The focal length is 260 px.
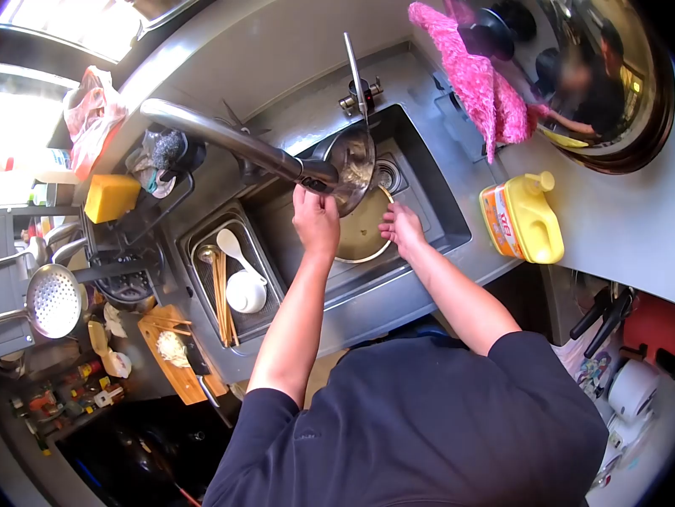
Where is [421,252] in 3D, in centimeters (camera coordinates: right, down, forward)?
(15.6, -0.2, 46.7)

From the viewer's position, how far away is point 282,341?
0.374 metres

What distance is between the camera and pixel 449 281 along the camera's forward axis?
42.9cm

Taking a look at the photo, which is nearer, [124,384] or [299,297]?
[299,297]

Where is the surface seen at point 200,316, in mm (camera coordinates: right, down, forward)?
(-395, 182, 659)

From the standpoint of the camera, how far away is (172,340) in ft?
2.129

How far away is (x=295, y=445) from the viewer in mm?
213

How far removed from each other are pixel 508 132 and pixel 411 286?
39.0 cm

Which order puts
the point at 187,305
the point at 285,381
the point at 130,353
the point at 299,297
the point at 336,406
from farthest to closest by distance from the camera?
the point at 130,353 > the point at 187,305 > the point at 299,297 > the point at 285,381 > the point at 336,406

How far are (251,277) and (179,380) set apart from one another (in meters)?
0.475

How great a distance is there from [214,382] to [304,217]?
57.9 centimetres

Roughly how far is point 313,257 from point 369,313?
214 millimetres

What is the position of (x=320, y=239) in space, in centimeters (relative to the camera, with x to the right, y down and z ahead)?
(-2.9, -2.4, 44.5)

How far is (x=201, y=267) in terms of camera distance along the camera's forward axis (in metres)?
0.670

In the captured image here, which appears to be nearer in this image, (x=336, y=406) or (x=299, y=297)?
(x=336, y=406)

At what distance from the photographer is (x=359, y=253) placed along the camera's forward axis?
102.9 cm

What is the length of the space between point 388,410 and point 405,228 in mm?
344

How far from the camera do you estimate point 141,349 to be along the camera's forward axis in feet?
2.500

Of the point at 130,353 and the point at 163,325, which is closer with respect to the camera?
the point at 163,325

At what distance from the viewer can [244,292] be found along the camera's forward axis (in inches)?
25.00

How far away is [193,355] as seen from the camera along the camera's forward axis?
2.121ft

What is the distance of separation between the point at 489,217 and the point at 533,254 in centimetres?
14.2

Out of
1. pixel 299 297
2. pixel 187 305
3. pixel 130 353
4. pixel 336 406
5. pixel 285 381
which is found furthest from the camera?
pixel 130 353
